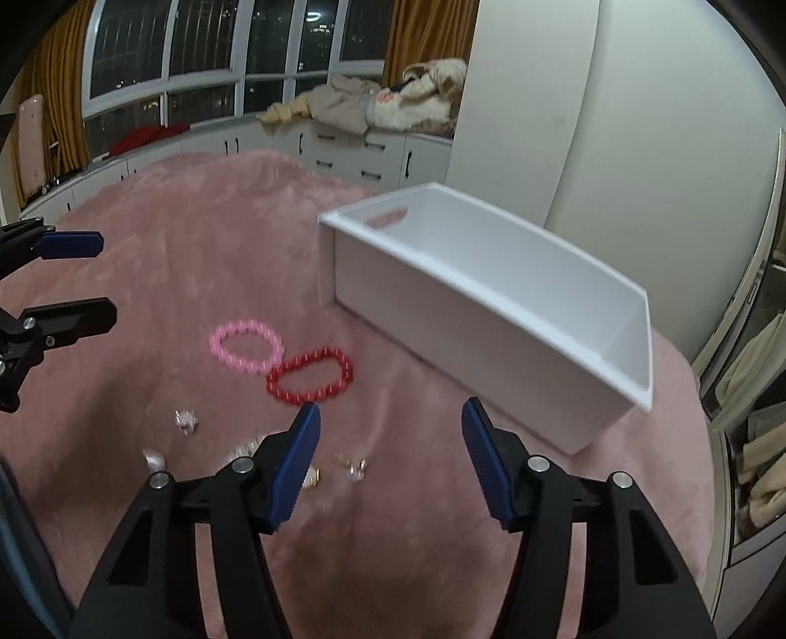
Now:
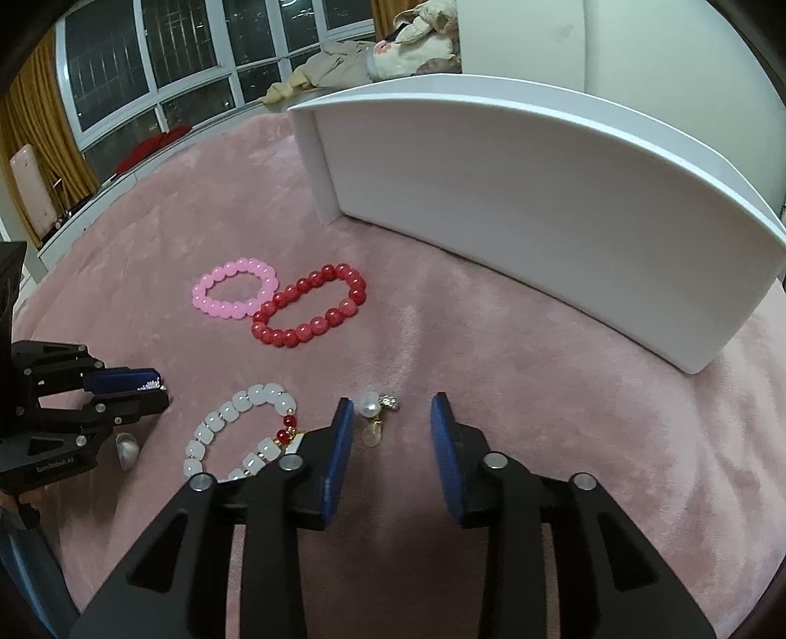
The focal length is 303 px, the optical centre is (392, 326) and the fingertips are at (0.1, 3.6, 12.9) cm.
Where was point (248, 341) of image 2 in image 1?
[263, 395]
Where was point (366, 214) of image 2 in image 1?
[357, 309]
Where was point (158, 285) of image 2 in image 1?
[173, 321]
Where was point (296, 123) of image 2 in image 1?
[320, 229]
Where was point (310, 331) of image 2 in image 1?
[313, 397]
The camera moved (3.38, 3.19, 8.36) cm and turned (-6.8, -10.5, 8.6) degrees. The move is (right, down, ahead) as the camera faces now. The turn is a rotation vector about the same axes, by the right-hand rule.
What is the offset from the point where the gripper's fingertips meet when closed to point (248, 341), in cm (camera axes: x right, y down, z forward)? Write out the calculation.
In image 1: (263, 395)
Lens distortion: small
Corrected for the turn = (263, 395) rotated by (6.8, 10.5, -8.6) degrees = (334, 368)
Parallax in x = 334 - 248 = 86 px
Pixels from centre = 334 - 392 = -58 px
Depth = (focal length * move right - pixels from centre * move ahead) / parallax = (303 * 3.38 - (-58) * 8.36) / 86 = (1024.14 - (-484.88)) / 86 = 1509.02 / 86 = 17.5 cm
Right of the camera ~ -9.1 cm
Down from the camera ~ 0.9 cm
From the fingertips = (right, down, depth) - fingertips = (-9.1, 0.9, 17.5) - (0.1, 3.6, 12.9) = (-9.2, -2.7, 4.6) cm
If I closed now, would that point be between the fingertips? no
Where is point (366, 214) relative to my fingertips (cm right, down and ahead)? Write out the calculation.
In image 1: (357, 309)
Lens distortion: too large to triangulate
Estimated depth ~ 21.0 cm
Right of the camera ~ -1.9 cm
Down from the camera ~ -8.2 cm
From the fingertips = (right, down, depth) - fingertips = (-1.9, -8.2, 21.0) - (0.1, 3.6, 12.9) = (-2.0, -11.8, 8.1) cm
If I closed now, would that point be between the fingertips? no
